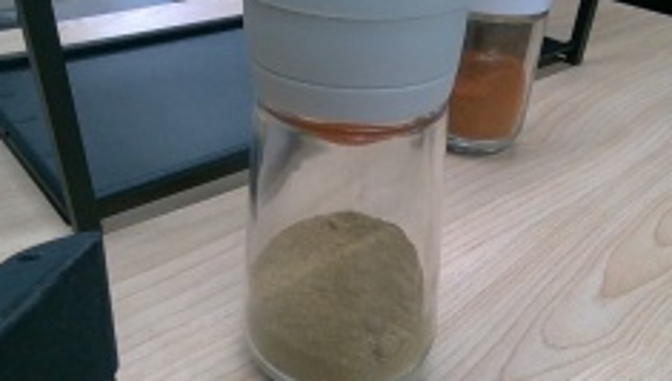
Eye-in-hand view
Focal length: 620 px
Depth estimate for the spot at 630,141, please.
0.405 m
Depth estimate for the spot at 550,264, please.
0.290 m
Depth estimate for the spot at 461,227, please.
0.313 m
Depth estimate for the spot at 547,35, please.
0.579 m
Depth estimate for the spot at 304,222, please.
0.180 m
Depth estimate for the spot at 524,359, please.
0.238 m
